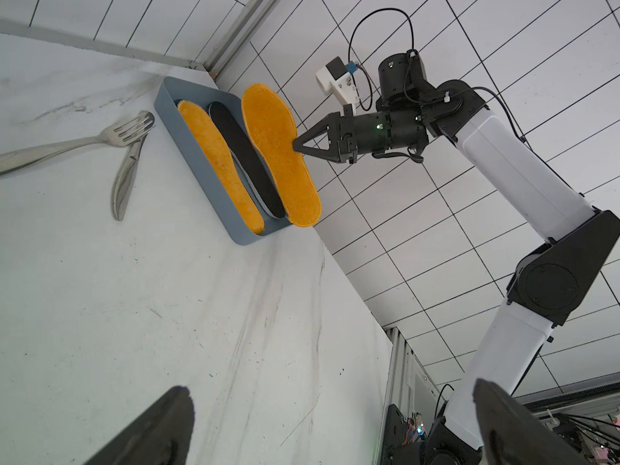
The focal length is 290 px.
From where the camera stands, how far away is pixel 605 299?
538 millimetres

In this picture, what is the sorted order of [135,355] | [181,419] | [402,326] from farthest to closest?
[402,326] → [135,355] → [181,419]

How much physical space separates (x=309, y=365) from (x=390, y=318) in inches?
12.96

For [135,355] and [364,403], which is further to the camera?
[364,403]

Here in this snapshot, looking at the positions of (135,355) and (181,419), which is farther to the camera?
(135,355)

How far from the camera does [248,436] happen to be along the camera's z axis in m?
0.325

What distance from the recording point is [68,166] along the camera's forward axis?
1.030ft

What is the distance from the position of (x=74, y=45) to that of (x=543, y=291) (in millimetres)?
644

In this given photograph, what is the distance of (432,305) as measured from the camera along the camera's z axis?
660 mm

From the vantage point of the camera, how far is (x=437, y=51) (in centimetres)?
50.7

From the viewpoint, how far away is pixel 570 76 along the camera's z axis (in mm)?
452

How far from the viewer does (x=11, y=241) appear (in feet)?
0.824

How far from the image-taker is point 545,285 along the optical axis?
1.024ft

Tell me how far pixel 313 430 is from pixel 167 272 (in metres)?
0.274

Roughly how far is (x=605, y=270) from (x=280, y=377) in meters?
0.628

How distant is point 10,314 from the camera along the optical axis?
0.231 meters

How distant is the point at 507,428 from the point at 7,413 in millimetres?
296

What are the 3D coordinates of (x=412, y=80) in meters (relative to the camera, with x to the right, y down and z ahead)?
(0.140, -0.191, 0.381)

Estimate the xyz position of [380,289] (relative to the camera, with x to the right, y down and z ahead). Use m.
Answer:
(0.173, 0.129, 0.692)

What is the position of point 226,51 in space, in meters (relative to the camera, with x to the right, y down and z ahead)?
(-0.174, -0.359, 0.621)

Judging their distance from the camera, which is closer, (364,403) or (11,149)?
(11,149)

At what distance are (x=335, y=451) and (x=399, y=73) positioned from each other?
19.76 inches

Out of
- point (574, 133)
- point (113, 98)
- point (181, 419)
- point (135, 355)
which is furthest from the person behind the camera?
point (574, 133)
